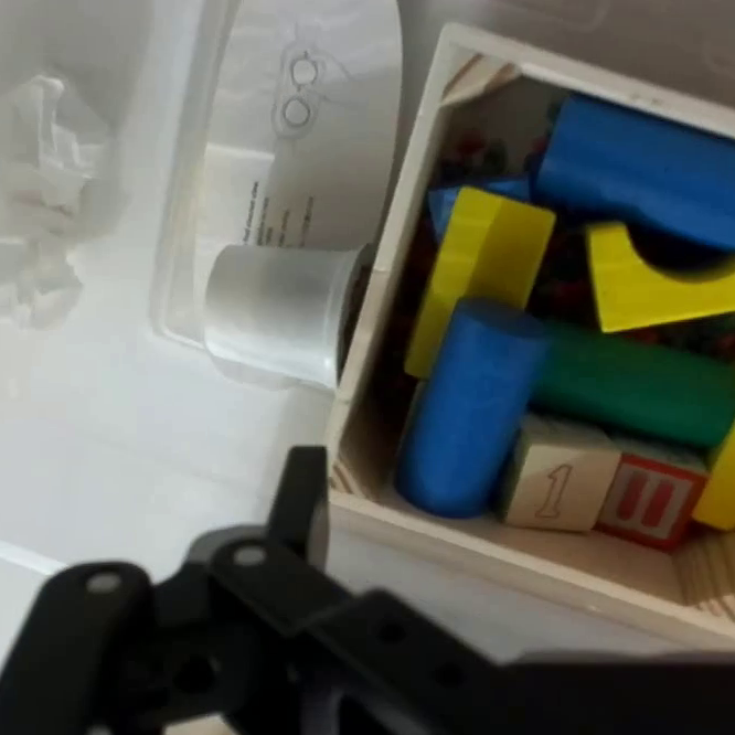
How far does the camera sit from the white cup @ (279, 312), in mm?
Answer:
About 243 millimetres from the camera.
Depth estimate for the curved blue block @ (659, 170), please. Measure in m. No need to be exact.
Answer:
Around 0.22 metres.
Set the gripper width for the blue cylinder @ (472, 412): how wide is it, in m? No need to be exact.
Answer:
My estimate is 0.03 metres.
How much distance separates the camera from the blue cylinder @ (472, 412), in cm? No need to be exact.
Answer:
About 23 centimetres.
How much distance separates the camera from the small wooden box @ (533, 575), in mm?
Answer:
Depth: 236 millimetres.
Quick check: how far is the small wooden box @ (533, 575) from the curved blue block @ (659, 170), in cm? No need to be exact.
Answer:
~12 centimetres
